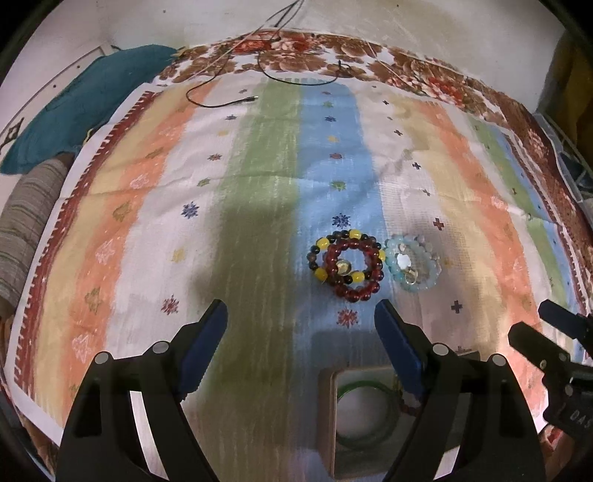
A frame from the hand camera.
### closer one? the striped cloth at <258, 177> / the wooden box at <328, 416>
the wooden box

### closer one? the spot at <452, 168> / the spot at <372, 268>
the spot at <372, 268>

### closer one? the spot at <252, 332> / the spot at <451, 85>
the spot at <252, 332>

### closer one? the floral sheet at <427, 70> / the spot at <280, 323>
the spot at <280, 323>

